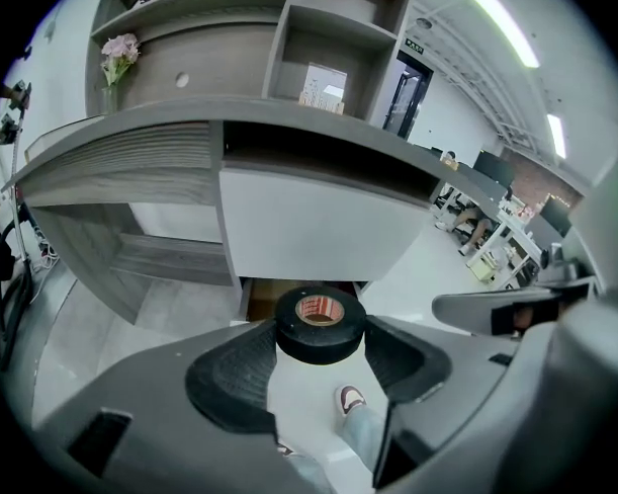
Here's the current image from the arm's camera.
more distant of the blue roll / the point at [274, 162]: Not in the image
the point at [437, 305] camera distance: 4.4 inches
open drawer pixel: [259, 298]
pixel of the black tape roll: [318, 323]
